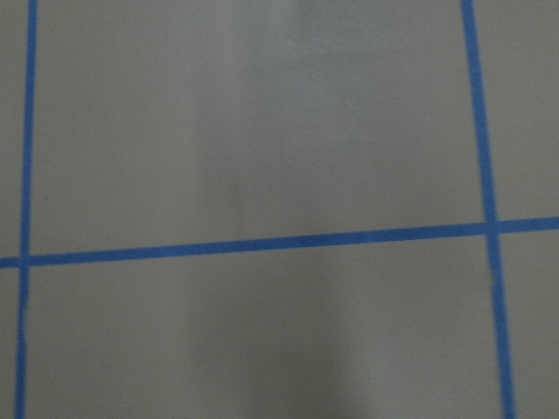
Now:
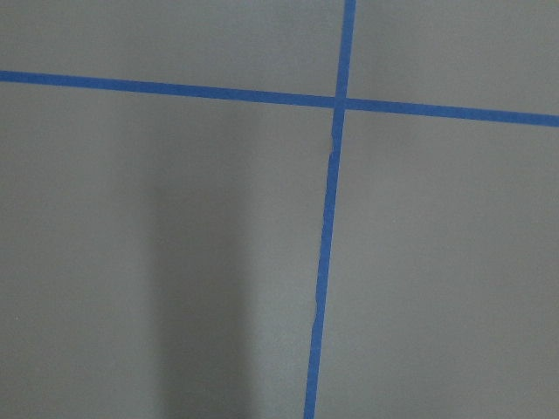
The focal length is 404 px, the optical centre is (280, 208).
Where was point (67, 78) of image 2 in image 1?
[184, 246]
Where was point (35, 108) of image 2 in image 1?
[152, 284]
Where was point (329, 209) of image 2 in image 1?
[505, 352]
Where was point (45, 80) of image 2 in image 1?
[161, 253]
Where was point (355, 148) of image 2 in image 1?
[521, 276]
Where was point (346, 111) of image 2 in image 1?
[501, 235]
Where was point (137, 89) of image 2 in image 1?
[259, 247]
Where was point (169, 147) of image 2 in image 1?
[303, 306]
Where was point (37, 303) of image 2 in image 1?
out of view
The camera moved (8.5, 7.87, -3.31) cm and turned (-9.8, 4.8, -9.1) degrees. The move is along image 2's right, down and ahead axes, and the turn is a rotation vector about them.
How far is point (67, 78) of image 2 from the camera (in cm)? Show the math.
Match in image 1: (184, 246)
Lens distortion: small
Corrected for the turn = (184, 246) rotated by (9.8, -4.8, 9.1) degrees = (148, 158)
Shift in x = 148 - 67 = 81 px
Pixels from centre = 148 - 280 = -132 px
Depth = (focal length * move right - pixels from centre * move ahead) / shift = (404 * 8.5 - (-132) * (-3.31)) / 81 = (3434 - 436.92) / 81 = 2997.08 / 81 = 37.0 cm
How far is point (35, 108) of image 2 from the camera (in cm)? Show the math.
Match in image 1: (152, 284)
Lens distortion: small
Corrected for the turn = (152, 284) rotated by (9.8, -4.8, 9.1) degrees = (110, 191)
Shift in y = 191 - 108 = 83 px
Pixels from centre = 191 - 208 = -17 px
Depth = (focal length * move down - pixels from centre * move ahead) / shift = (404 * 7.87 - (-17) * (-3.31)) / 83 = (3179.48 - 56.27) / 83 = 3123.21 / 83 = 37.6 cm
